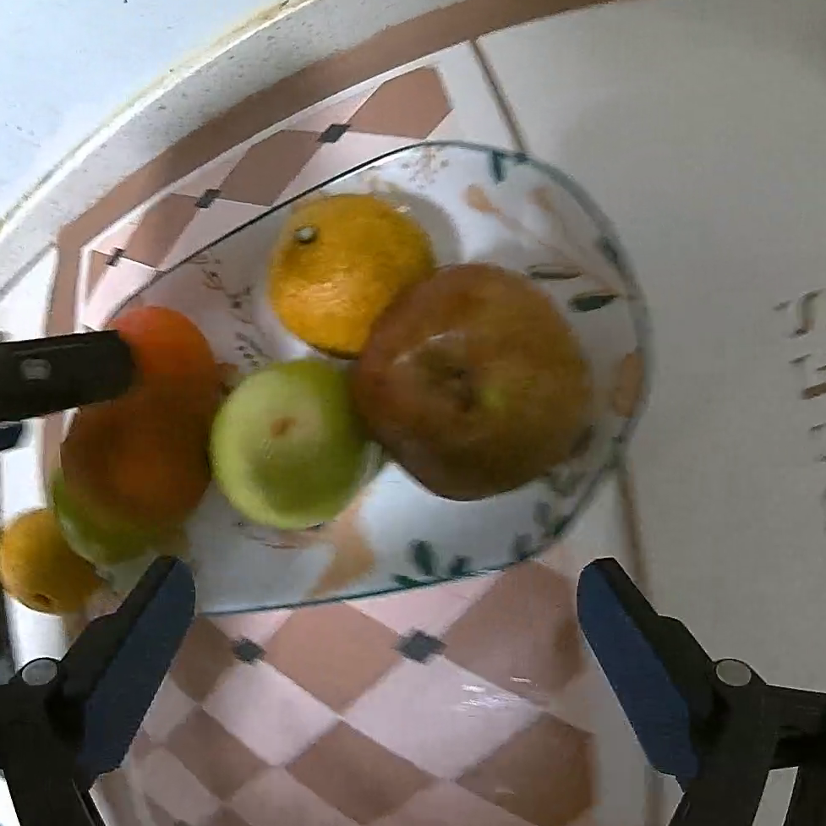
Operator: Measured against the patterned oval plate at (506,210), does the orange at (347,255) sit left or right in the frame?
Robot: Left.
Operator: How should the brown apple at (469,381) be displaced, using the camera's left/right, up/down and forward/back directions, so that it sits where the patterned oval plate at (506,210) is? No need to be exact.
Robot: Right by 2 cm, up by 7 cm and forward by 5 cm.
Operator: Answer down or up: on screen, which way is the brown apple from the orange at (347,255)?
Robot: Down.
Operator: Assess: is the brown apple too wide for a finger spread of 3 cm? Reply YES or NO.
Robot: YES.
